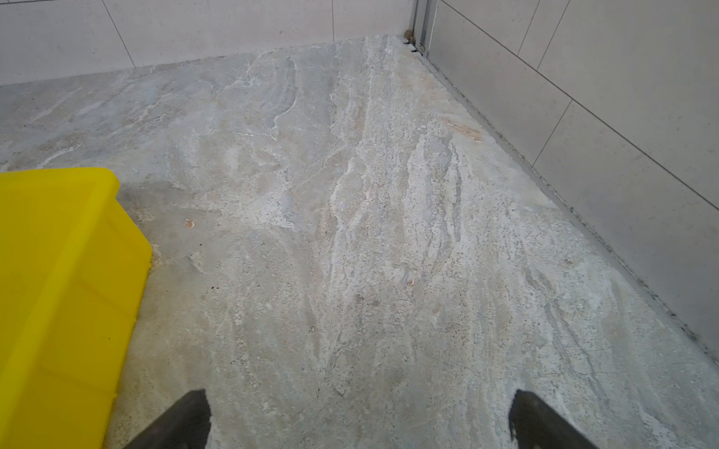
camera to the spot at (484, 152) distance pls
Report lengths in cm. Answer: Roughly 34.1 centimeters.
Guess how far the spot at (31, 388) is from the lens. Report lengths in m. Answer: Roughly 0.141 meters.
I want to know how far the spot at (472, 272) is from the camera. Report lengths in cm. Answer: 24.9 centimeters or so.
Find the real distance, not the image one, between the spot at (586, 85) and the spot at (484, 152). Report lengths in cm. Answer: Best guess: 10.9 centimeters.
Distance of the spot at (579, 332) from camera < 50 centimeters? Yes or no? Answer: yes
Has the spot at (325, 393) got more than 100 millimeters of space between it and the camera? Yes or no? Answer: yes
